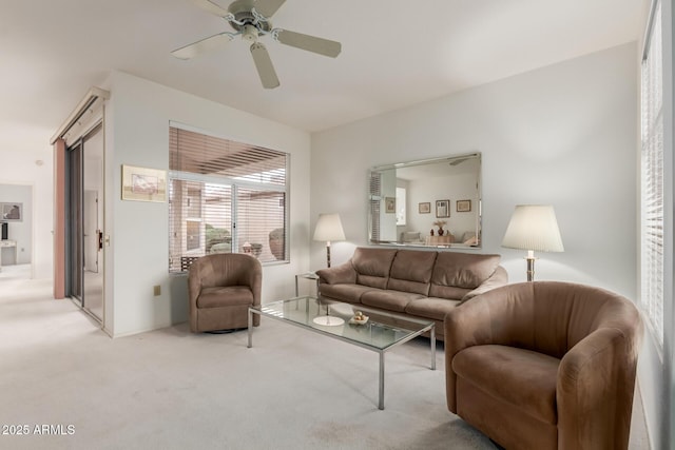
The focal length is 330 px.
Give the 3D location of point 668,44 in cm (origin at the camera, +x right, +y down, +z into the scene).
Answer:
(130, -71, 130)

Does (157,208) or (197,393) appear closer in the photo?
(197,393)

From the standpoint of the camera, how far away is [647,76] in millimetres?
2234

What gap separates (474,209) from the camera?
11.8 ft

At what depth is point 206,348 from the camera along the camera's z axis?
121 inches

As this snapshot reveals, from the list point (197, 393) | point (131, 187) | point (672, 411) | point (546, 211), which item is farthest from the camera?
point (131, 187)

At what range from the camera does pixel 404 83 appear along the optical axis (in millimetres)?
3539

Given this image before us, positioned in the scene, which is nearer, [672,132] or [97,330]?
[672,132]

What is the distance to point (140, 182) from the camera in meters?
3.48

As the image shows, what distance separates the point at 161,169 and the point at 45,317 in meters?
2.41

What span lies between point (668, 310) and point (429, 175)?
2784mm

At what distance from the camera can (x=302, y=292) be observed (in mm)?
5152

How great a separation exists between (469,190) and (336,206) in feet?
6.48

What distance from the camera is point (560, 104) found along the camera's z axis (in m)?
3.07

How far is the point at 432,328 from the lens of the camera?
2.61 m

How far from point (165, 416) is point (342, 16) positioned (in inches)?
115

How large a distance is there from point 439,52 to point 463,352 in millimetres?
2469

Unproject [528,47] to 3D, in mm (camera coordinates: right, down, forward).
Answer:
(1630, -1509, 2828)

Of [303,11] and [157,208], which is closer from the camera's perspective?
[303,11]

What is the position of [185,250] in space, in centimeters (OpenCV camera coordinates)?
(-181, 30, 395)

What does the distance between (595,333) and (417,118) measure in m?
3.19

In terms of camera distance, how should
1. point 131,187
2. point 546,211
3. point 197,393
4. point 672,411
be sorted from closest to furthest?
point 672,411, point 197,393, point 546,211, point 131,187

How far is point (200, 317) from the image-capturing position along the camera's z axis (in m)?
3.34
